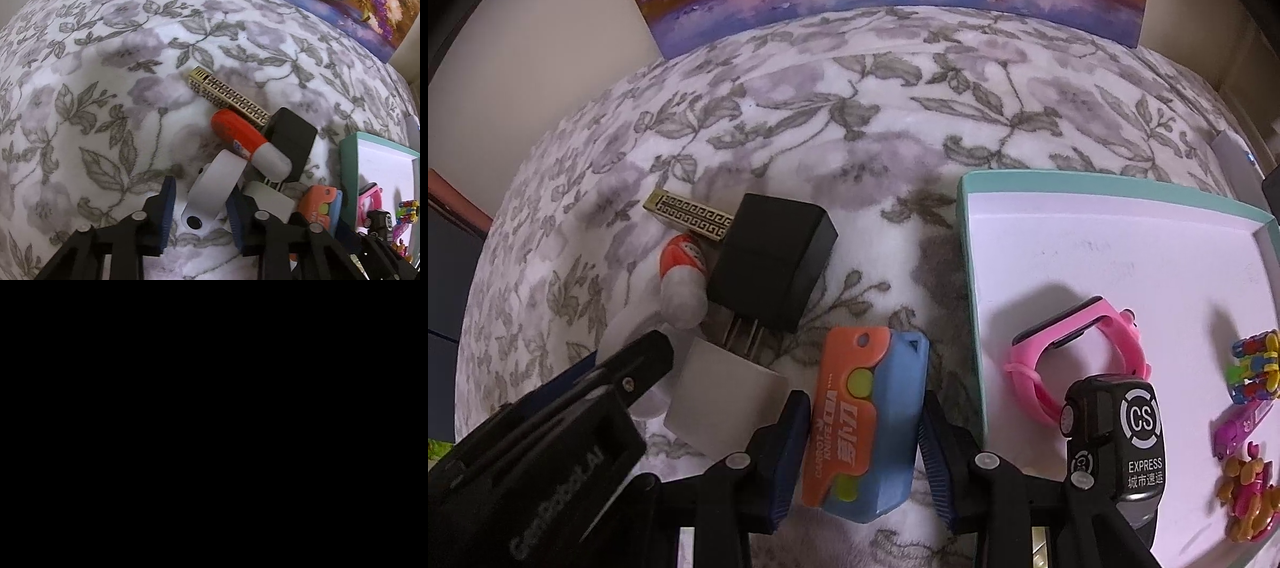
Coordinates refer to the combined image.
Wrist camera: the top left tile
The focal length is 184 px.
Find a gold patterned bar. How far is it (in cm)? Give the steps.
Pixel: (229, 99)
Opposite edges: (190, 74), (265, 124)
Size in pixels = sqrt((265 - 190)^2 + (124 - 74)^2) = 90 px
Physical size: about 7.9 cm
Distance from the camera = focal length * physical size / size in pixels = 184 * 7.9 / 90 = 16.2 cm
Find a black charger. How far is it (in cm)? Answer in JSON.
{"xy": [292, 141], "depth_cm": 13.5}
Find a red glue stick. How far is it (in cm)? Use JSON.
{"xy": [246, 144], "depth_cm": 12.3}
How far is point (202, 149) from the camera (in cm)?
15.7
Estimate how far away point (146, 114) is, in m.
0.16
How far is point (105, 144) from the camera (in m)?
0.15
